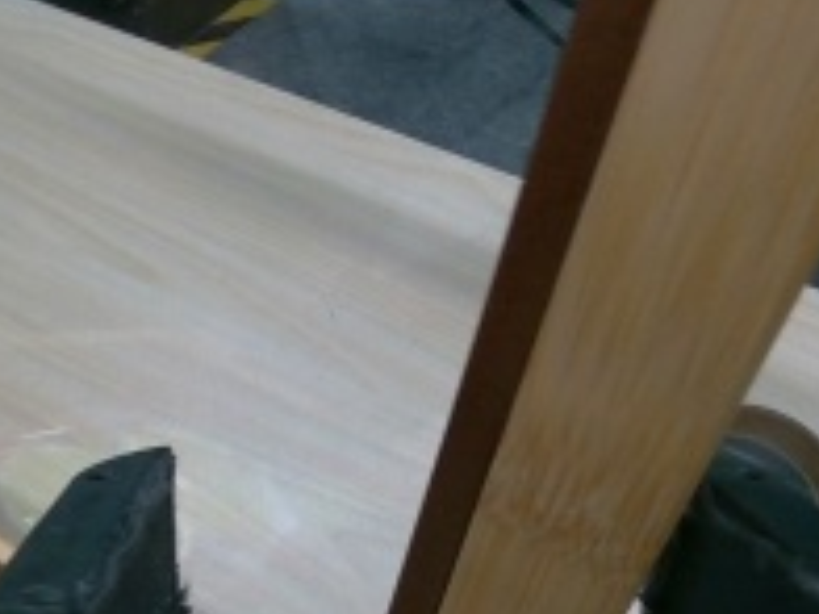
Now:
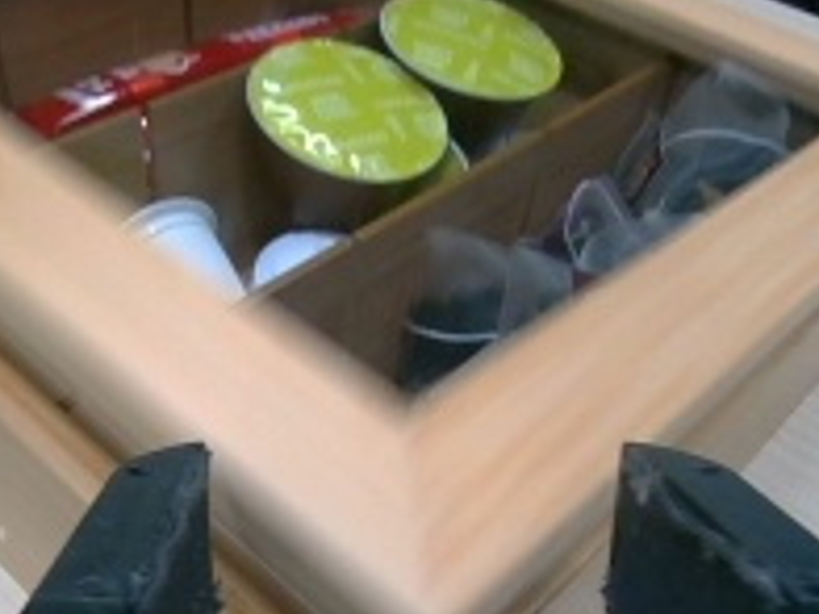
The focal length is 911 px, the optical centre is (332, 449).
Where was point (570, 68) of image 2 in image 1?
out of view
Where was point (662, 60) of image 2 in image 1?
out of view
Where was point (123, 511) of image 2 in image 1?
on the gripper
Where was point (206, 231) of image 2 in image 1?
out of view
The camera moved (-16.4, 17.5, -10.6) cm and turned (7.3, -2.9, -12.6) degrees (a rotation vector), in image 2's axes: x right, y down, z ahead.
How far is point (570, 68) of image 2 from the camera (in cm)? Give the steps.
Match in image 1: out of view, so can't triangulate
Depth ≈ 28.2 cm
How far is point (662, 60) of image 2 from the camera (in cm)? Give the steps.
Match in image 1: out of view, so can't triangulate
Depth ≈ 26.1 cm
